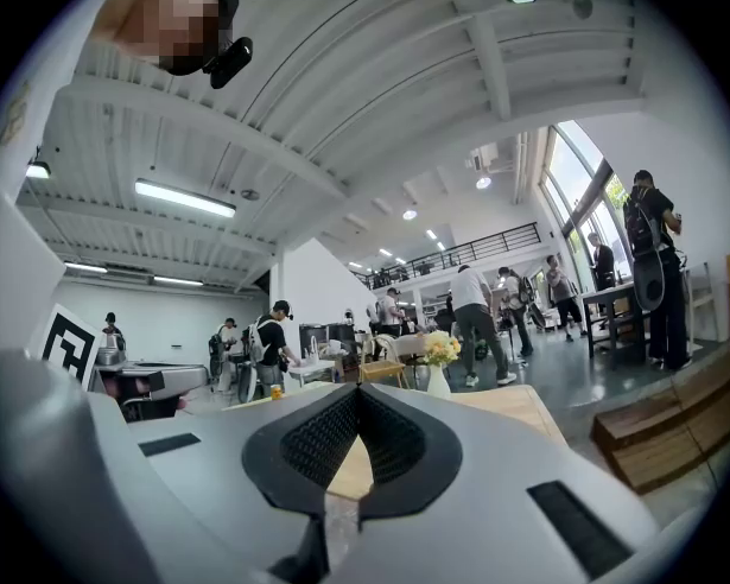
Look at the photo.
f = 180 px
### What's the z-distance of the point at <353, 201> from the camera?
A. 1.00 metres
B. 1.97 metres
B

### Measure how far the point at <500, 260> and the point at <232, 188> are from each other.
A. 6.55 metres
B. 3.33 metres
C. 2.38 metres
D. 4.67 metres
A

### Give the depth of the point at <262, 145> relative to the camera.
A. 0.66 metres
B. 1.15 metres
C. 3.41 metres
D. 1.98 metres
B

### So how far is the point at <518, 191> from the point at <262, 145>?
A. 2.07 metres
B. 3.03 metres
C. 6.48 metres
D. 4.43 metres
C

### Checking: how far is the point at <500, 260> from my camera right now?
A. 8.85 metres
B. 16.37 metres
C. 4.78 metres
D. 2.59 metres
C

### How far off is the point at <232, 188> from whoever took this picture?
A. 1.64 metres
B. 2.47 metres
A

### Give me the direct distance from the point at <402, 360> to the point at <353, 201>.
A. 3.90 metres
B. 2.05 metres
B

